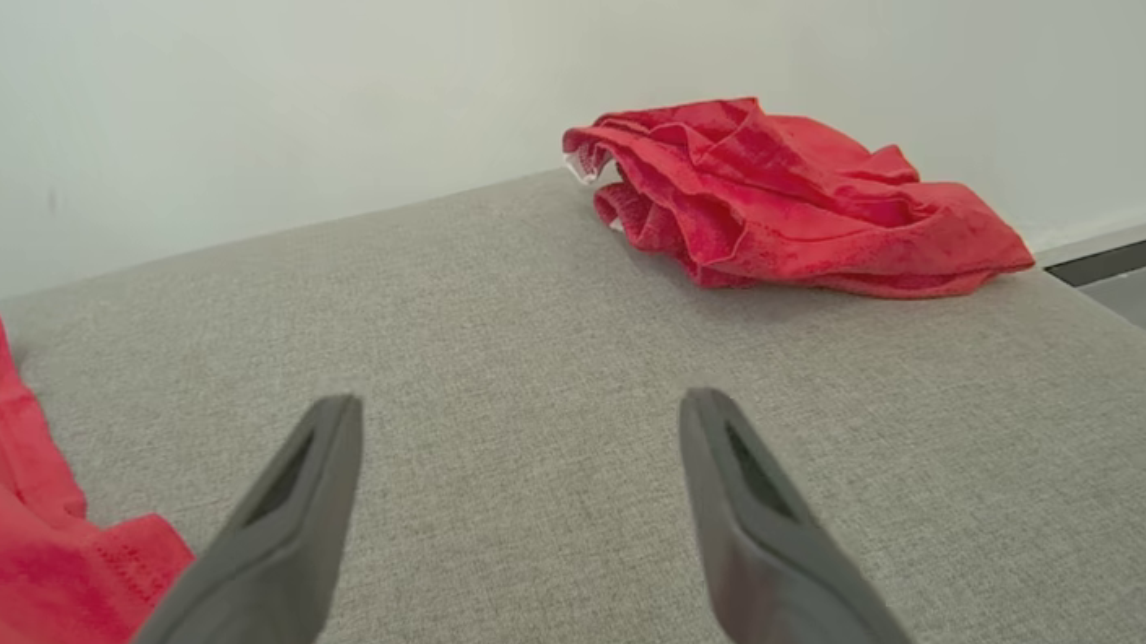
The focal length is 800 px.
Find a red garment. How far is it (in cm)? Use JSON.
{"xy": [753, 192], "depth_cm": 31.8}
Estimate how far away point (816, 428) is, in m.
0.263
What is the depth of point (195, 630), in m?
0.073
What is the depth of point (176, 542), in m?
0.235
